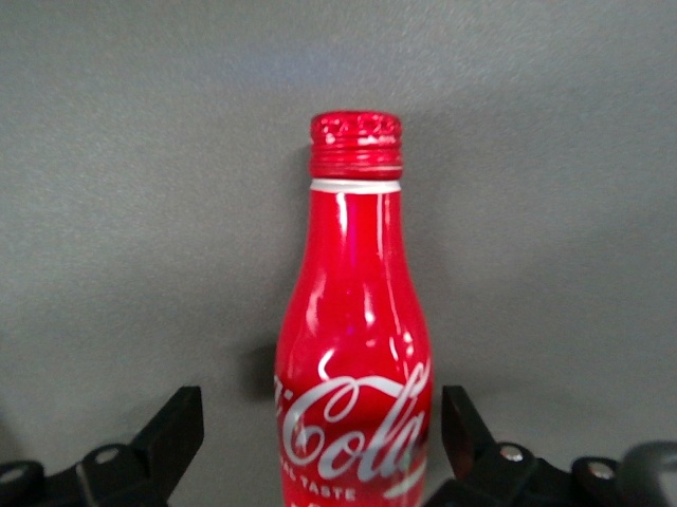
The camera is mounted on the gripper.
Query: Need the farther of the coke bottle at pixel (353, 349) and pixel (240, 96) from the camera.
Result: Pixel (240, 96).
